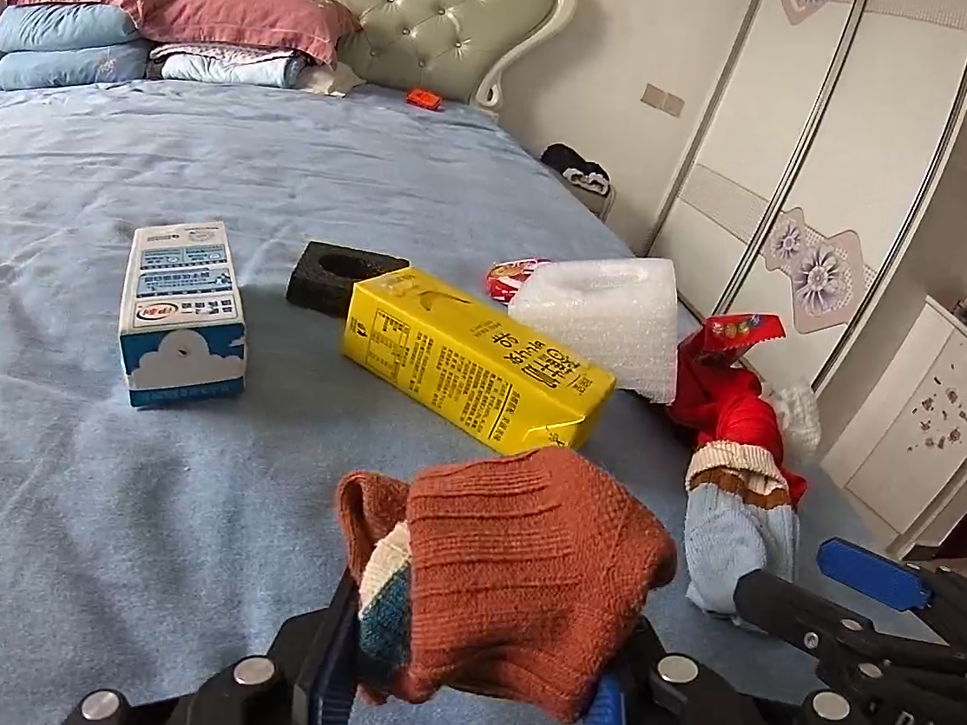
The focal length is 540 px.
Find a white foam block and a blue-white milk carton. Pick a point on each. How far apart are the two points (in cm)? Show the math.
White foam block: at (601, 322), depth ≈ 24.3 cm
Blue-white milk carton: at (182, 315), depth ≈ 18.1 cm
Offset across the image ≈ 17.3 cm
Depth offset = 24.3 - 18.1 = 6.2 cm
Distance = √(offset across the image² + depth offset²) = √(17.3² + 6.2²) = 18.4 cm
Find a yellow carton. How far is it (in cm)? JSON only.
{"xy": [476, 362], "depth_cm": 21.5}
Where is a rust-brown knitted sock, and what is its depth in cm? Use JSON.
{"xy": [514, 569], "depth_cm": 8.7}
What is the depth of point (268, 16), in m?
1.066
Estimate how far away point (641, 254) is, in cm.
227.9
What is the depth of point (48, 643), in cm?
10.6
